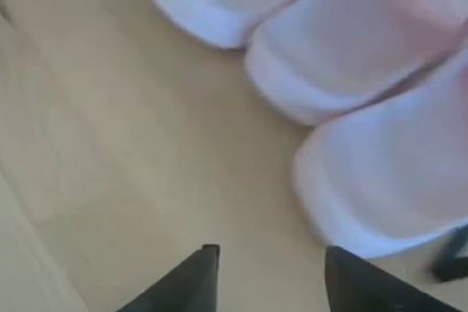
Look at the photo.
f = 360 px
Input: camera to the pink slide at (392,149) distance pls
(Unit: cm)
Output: 19.2 cm
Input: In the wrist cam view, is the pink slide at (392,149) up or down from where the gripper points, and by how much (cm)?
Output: Up by 1.3 cm
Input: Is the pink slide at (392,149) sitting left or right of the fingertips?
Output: Right
